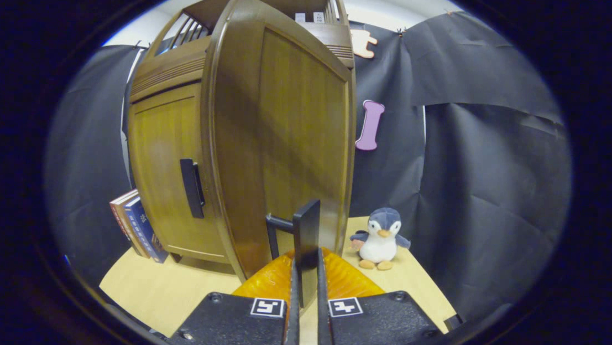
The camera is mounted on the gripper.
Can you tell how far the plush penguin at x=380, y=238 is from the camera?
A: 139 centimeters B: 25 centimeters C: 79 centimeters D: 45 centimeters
D: 45 centimeters
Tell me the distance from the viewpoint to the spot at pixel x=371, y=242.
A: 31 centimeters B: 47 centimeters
B: 47 centimeters
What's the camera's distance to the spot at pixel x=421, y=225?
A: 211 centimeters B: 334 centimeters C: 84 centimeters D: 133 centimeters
C: 84 centimeters
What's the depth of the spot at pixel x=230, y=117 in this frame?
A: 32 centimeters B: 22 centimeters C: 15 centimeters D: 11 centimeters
D: 11 centimeters
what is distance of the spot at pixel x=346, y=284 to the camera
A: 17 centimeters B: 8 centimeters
B: 8 centimeters
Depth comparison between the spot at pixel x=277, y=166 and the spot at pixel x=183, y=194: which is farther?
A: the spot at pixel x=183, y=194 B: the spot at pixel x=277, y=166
A: the spot at pixel x=183, y=194
